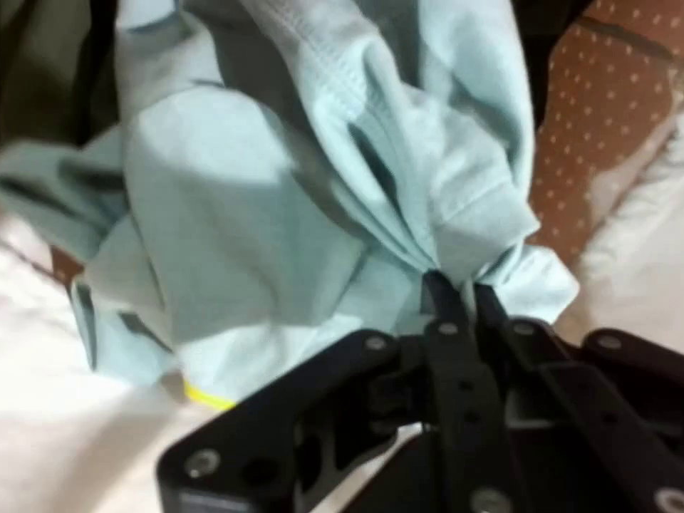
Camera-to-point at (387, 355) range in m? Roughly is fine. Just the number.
0.12

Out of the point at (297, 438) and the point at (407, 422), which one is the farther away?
point at (407, 422)

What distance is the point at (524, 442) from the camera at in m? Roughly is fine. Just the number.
0.09

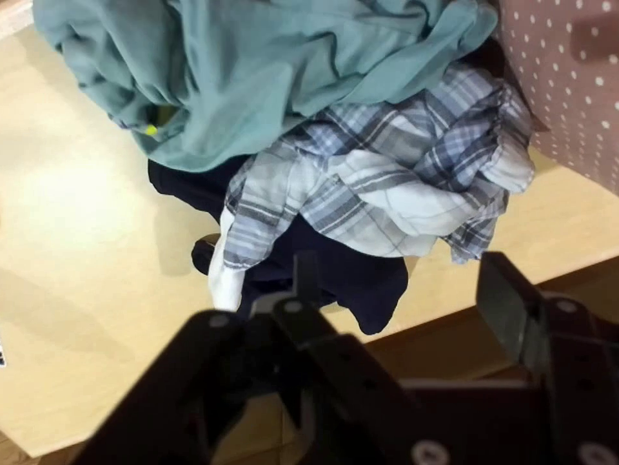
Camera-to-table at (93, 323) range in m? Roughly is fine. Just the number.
0.57

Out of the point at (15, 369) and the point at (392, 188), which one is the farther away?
point at (15, 369)

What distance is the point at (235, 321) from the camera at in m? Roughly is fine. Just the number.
0.12

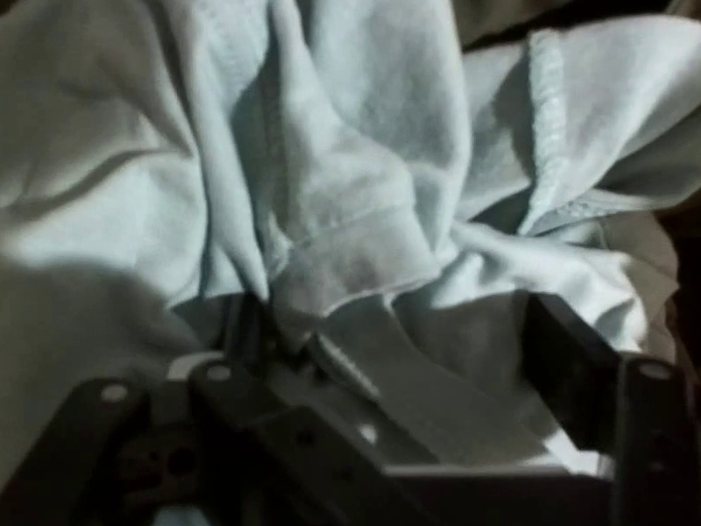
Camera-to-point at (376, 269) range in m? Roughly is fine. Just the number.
0.14

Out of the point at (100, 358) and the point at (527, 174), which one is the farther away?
point at (527, 174)

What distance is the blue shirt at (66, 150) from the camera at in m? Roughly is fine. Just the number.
0.14

